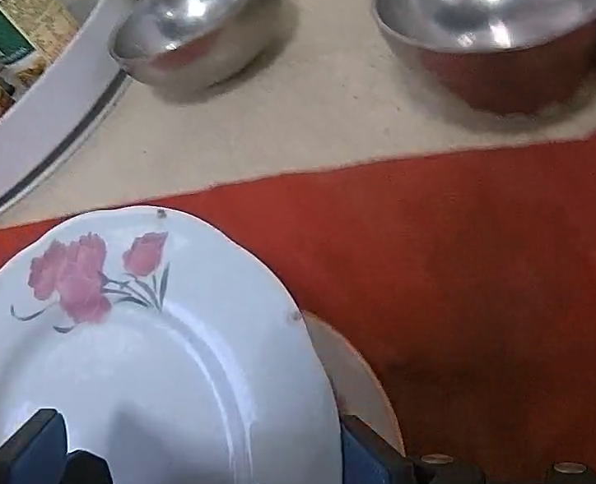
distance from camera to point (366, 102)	30.1cm
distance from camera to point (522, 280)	20.0cm
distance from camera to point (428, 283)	21.5cm
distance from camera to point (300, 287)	24.0cm
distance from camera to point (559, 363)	17.3cm
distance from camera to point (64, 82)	37.7cm
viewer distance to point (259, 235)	26.7cm
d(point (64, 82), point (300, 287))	24.0cm
